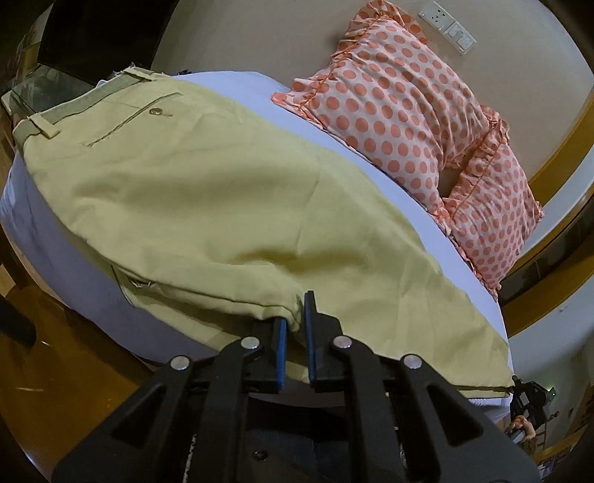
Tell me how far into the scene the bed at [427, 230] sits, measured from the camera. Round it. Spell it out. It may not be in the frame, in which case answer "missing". Forty-three centimetres.
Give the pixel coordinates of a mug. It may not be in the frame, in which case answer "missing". missing
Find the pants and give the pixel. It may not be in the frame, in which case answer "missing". [223, 186]
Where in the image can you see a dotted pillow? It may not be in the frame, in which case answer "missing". [408, 104]
